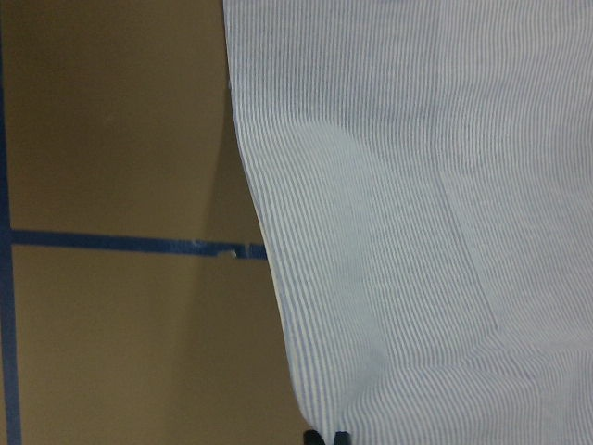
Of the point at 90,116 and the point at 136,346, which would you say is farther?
the point at 136,346

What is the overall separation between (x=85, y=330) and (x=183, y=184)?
118mm

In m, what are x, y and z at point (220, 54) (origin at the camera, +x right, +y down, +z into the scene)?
(-0.044, -0.098, 0.246)

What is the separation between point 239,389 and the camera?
301mm

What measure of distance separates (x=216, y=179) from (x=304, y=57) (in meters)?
0.088

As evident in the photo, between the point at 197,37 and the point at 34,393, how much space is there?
0.830 feet

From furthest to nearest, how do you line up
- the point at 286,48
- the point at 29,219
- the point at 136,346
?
the point at 136,346 > the point at 29,219 > the point at 286,48

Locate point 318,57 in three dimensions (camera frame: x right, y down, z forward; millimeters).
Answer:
(12, -95, 246)

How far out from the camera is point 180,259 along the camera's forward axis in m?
0.278

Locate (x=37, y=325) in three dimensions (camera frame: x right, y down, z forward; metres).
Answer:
(-0.168, 0.065, 0.278)

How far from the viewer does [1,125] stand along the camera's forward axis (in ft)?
0.820

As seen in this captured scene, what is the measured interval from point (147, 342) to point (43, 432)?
9.5 centimetres

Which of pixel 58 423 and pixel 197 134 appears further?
pixel 58 423

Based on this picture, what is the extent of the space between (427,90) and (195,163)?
14.6 cm

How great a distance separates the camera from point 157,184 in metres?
0.265

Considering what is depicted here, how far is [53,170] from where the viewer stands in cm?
26.0

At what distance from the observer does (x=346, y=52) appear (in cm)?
24.7

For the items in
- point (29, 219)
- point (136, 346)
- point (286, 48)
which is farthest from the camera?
point (136, 346)

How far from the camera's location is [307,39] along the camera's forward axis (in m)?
0.244

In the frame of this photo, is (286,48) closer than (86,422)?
Yes

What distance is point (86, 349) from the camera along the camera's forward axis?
0.284 m

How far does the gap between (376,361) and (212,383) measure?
15.0cm

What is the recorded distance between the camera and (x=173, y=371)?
293 millimetres
